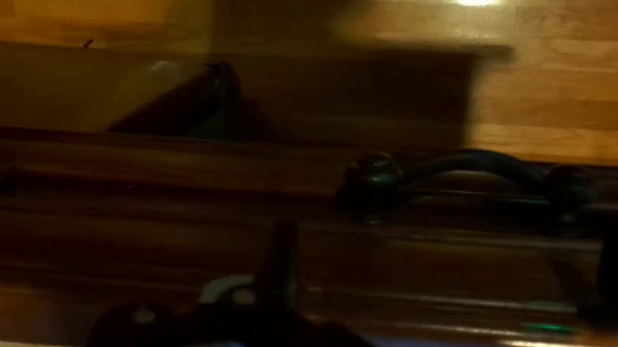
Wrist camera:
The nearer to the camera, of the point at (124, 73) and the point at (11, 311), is the point at (11, 311).
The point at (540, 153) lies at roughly 98 cm from the camera.
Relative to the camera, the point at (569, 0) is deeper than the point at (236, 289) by 79 cm.
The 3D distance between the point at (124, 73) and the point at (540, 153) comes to 70 cm.
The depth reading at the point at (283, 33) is 99 cm.
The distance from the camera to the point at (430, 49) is 96 cm.
